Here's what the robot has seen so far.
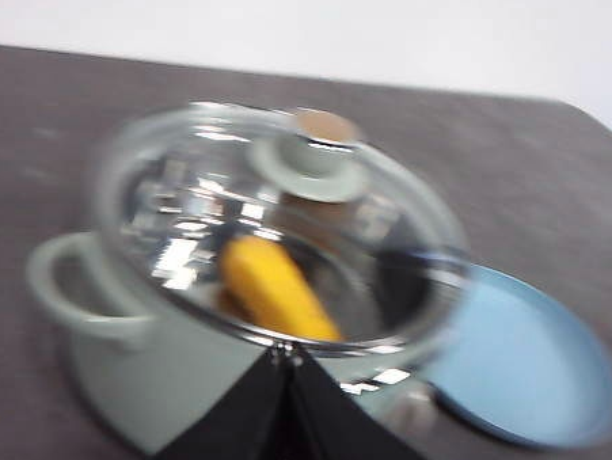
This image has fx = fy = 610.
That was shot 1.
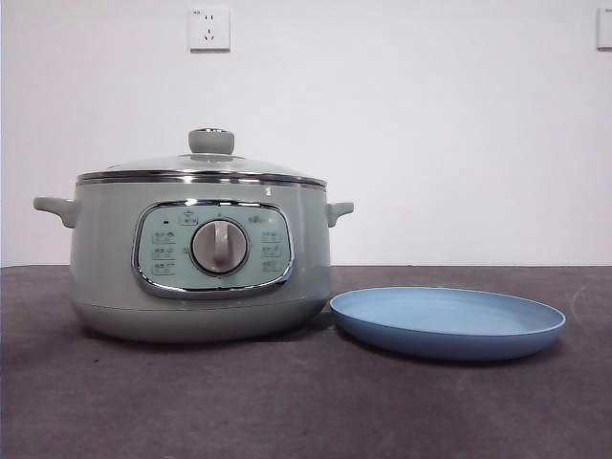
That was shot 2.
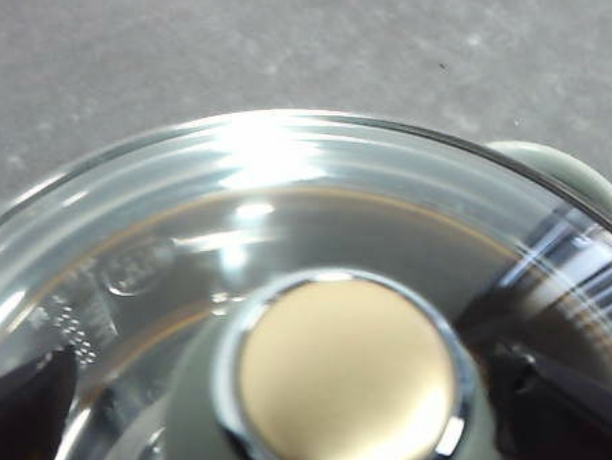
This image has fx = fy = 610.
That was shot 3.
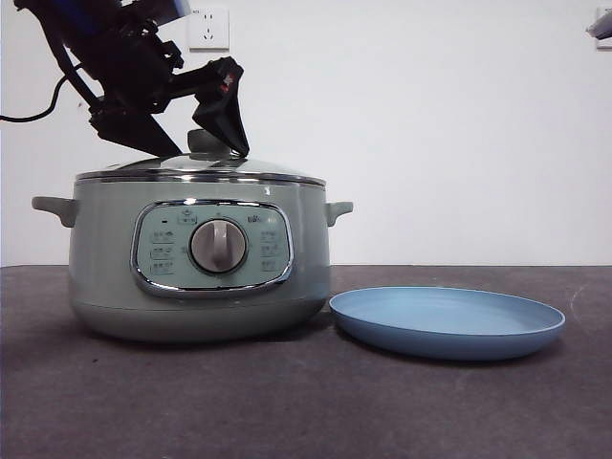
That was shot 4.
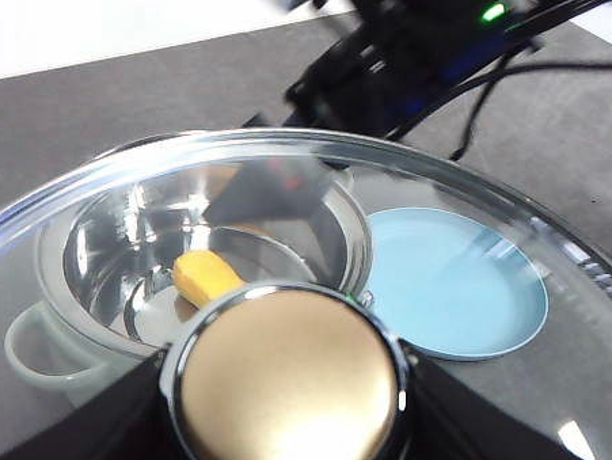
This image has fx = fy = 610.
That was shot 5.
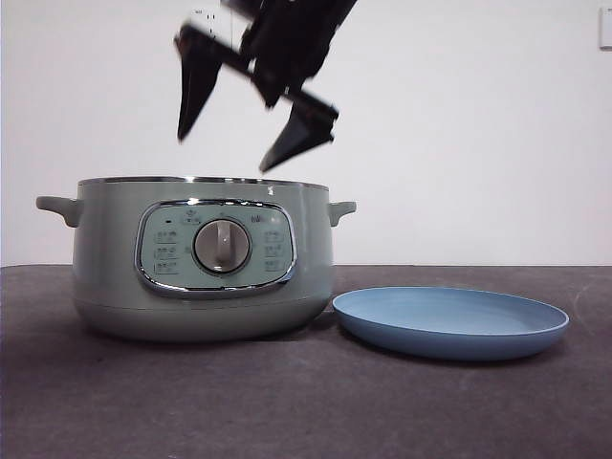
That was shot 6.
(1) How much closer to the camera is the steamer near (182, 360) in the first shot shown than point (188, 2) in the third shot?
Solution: 176 millimetres
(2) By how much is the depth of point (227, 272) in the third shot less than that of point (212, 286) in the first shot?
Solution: 237 millimetres
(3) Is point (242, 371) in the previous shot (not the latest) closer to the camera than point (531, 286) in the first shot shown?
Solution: yes
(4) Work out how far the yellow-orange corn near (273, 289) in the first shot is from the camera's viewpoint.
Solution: 402 millimetres
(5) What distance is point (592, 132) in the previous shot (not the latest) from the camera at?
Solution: 832 millimetres
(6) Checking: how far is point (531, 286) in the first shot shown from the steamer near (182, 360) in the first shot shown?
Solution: 407 millimetres
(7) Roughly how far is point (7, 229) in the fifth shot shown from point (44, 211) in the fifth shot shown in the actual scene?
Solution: 11 millimetres
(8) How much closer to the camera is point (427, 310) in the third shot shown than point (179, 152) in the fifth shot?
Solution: 65 millimetres
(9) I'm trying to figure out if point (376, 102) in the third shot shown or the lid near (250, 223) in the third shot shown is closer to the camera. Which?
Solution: the lid near (250, 223) in the third shot shown
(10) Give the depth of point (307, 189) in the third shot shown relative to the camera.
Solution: 218 millimetres
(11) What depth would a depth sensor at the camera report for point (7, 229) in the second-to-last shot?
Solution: 170 millimetres
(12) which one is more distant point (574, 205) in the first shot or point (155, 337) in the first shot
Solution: point (574, 205) in the first shot
